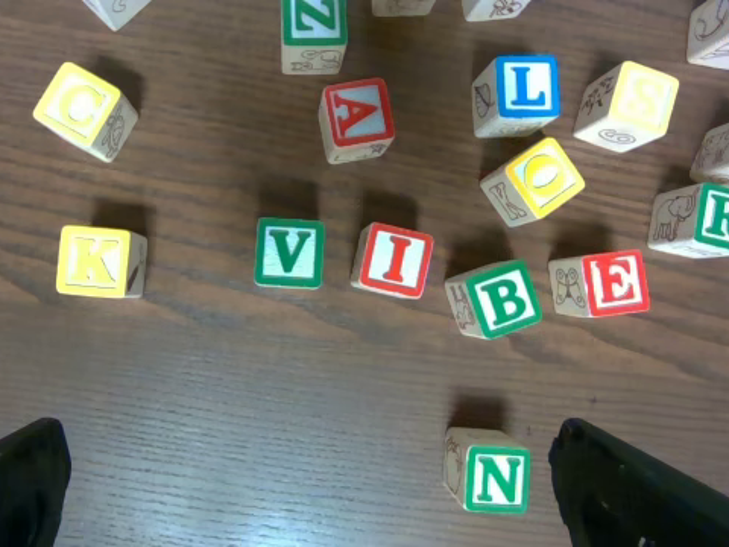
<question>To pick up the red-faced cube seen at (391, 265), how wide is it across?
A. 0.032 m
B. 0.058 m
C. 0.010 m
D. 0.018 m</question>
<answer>A. 0.032 m</answer>
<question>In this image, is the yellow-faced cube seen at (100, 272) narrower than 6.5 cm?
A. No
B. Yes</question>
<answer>B. Yes</answer>
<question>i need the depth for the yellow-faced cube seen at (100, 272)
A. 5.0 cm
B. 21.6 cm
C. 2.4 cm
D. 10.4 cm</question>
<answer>B. 21.6 cm</answer>
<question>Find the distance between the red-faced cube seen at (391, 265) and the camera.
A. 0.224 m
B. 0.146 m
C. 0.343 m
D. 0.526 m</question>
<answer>A. 0.224 m</answer>
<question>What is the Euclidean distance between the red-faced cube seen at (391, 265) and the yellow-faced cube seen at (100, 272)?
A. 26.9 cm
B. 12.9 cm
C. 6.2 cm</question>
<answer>B. 12.9 cm</answer>
